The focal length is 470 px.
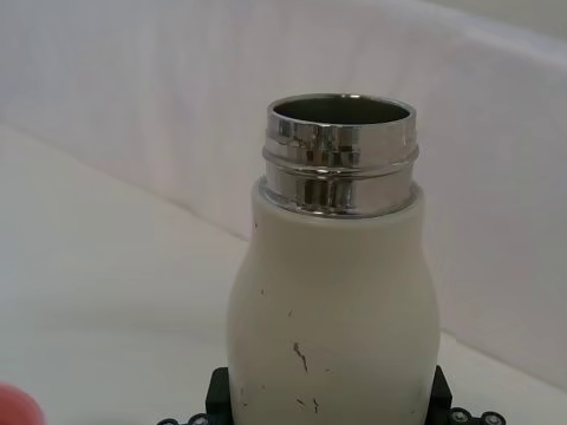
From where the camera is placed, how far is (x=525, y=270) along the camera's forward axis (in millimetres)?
422

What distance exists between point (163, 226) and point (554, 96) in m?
0.43

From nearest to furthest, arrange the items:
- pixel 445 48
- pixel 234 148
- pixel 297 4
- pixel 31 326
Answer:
1. pixel 31 326
2. pixel 445 48
3. pixel 297 4
4. pixel 234 148

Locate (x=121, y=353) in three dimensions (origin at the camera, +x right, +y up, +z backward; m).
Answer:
(-0.125, -0.109, -0.361)

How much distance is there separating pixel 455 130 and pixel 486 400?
246 millimetres

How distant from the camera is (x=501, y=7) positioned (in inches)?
15.96

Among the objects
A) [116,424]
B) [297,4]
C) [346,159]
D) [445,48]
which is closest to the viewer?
[346,159]

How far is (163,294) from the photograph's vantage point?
0.44 meters

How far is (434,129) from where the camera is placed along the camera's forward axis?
1.397ft

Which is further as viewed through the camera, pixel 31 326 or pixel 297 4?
pixel 297 4

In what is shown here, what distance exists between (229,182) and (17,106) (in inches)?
14.29

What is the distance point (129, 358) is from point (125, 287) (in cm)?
9.5

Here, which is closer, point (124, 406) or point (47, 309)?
point (124, 406)

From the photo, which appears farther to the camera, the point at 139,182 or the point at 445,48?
the point at 139,182

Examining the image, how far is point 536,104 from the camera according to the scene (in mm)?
381

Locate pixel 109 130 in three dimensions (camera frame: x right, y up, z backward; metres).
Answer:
(-0.225, 0.106, -0.617)

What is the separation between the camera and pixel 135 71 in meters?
0.57

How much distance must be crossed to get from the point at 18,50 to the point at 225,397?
661mm

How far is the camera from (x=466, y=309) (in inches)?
18.12

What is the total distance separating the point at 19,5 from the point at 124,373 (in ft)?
1.72

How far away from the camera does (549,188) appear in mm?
393

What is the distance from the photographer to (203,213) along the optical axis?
0.59m

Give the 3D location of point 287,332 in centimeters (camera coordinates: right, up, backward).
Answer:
(0.1, -3.3, -12.6)
